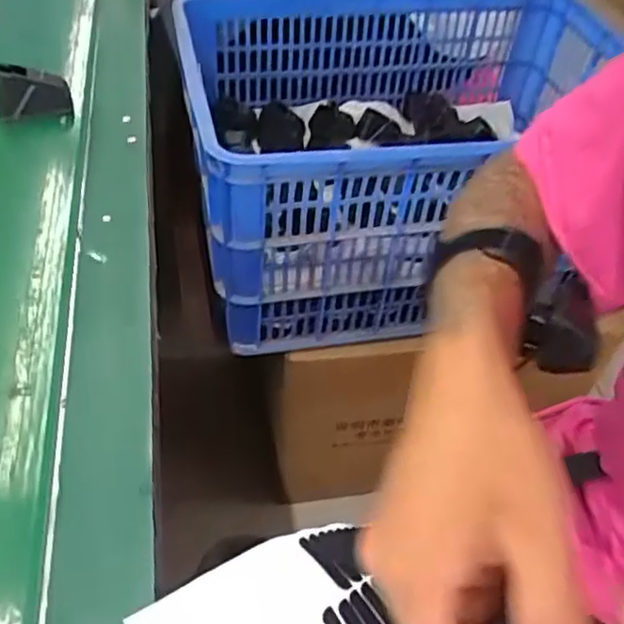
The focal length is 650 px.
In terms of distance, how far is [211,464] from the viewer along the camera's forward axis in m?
1.058

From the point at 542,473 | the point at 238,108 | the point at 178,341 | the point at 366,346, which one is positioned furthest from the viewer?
the point at 178,341

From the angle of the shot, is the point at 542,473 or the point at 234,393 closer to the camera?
the point at 542,473

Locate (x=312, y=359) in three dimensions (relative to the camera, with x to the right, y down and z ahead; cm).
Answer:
(0.0, 6.1, 84.0)

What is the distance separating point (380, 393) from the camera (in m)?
0.915

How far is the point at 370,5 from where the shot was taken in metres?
0.883

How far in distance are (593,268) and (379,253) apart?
40.2 centimetres

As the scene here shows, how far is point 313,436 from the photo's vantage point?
95.5 centimetres

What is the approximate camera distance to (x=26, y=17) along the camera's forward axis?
1.461 m

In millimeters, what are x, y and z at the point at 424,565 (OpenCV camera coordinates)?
(42, 96, 246)

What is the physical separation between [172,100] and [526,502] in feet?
2.870

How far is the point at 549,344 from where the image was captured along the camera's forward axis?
36.6 centimetres

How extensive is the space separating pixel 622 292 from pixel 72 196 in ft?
1.331

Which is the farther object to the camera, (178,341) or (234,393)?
(178,341)

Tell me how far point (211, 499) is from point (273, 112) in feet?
2.010

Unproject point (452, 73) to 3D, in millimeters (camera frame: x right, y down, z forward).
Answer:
(215, -364, 1000)

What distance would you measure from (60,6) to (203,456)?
1.073m

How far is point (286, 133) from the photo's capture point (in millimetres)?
947

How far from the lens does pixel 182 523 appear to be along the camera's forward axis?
1024mm

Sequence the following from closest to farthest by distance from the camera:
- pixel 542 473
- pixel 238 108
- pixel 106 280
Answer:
1. pixel 542 473
2. pixel 106 280
3. pixel 238 108

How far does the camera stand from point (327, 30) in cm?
91.3

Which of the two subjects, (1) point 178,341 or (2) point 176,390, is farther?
(1) point 178,341

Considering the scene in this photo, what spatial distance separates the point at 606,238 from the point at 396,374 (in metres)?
0.541
